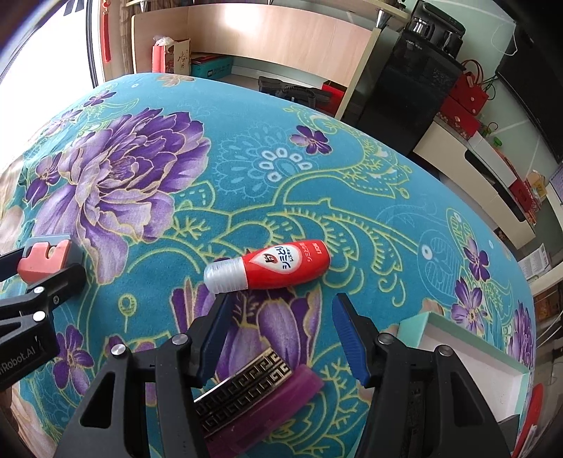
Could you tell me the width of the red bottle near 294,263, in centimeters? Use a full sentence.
The width across the red bottle near 294,263 works out to 2.2 centimeters.
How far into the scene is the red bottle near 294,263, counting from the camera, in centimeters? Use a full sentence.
The red bottle near 294,263 is at a depth of 11.9 centimeters.
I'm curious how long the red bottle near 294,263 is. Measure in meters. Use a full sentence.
From one end to the other, the red bottle near 294,263 is roughly 0.075 meters.
